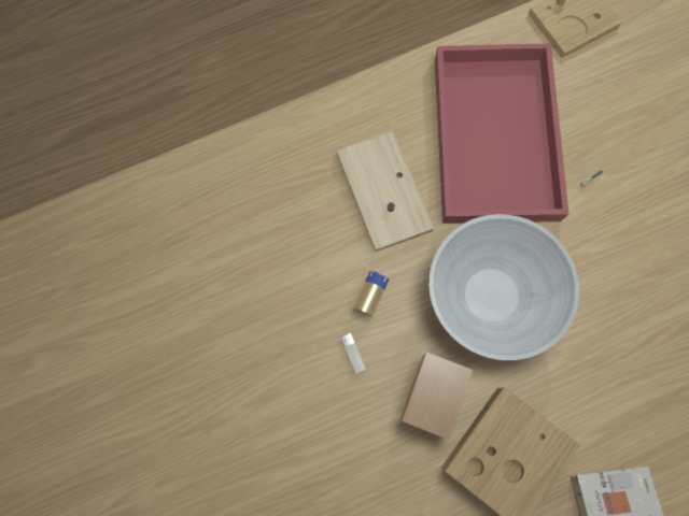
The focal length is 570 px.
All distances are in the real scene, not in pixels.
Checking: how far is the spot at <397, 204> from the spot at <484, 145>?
about 14.2 centimetres
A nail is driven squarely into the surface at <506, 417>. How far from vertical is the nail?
about 0°
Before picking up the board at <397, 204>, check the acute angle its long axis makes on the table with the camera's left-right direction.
about 70°
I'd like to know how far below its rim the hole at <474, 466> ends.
about 1.2 centimetres
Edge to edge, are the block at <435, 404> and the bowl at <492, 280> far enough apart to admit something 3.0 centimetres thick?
no
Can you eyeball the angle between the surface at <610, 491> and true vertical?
about 80°
